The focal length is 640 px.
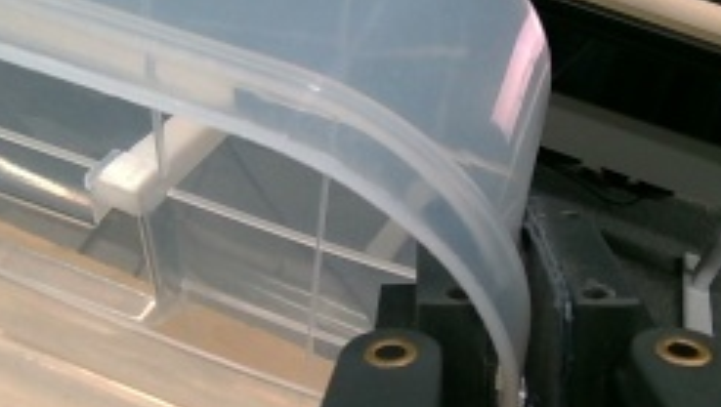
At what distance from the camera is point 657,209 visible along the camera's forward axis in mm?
1859

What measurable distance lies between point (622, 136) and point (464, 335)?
154.1cm

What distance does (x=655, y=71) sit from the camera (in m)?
1.654

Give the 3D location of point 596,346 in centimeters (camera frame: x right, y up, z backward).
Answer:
(2.9, -1.8, -7.5)

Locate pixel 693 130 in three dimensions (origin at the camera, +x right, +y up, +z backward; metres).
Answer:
(0.927, 0.205, -1.668)

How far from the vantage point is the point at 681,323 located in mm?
1450

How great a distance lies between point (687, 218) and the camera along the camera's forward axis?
1837 millimetres

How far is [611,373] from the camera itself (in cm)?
7.5

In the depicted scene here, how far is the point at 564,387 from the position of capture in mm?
77

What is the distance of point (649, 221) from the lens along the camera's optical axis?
179.3cm

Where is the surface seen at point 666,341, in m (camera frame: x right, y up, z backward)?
(0.035, -0.016, -0.069)

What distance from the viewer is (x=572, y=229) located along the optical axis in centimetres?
9.5

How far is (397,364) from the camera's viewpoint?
70 mm
